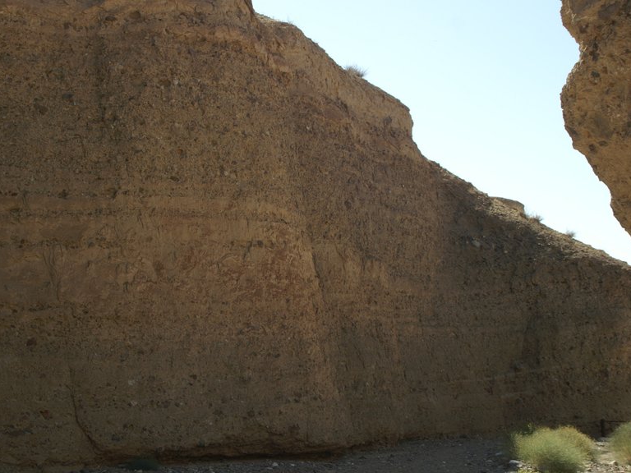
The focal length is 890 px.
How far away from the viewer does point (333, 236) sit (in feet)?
46.0

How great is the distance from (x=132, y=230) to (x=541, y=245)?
35.5 ft

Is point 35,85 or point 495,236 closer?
point 35,85

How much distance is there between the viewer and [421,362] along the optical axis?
15507 mm

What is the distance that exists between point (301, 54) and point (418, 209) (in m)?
4.49

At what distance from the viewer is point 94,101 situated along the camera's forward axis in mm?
10927

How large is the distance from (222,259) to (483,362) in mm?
7407

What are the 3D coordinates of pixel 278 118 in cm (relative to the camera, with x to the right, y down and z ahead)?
(-53, -171, 1282)

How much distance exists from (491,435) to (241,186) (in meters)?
7.74

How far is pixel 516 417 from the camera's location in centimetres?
1697

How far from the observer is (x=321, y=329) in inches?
501

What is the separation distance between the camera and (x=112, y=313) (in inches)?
408

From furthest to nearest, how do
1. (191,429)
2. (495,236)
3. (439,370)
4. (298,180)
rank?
(495,236)
(439,370)
(298,180)
(191,429)

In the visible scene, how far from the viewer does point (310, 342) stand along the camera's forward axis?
12.0 m

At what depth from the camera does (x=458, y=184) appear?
19637 mm

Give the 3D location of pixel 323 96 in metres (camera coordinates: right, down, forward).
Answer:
(0.13, -2.33, 14.72)

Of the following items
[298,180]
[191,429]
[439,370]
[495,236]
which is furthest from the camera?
[495,236]

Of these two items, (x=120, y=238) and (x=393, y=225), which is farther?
(x=393, y=225)

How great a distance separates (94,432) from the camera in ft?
32.3

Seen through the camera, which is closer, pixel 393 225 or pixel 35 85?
pixel 35 85

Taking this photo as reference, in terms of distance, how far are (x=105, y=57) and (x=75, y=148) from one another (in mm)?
1320

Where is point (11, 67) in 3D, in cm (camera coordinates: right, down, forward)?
(-366, -203, 1066)

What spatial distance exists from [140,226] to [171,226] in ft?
1.33
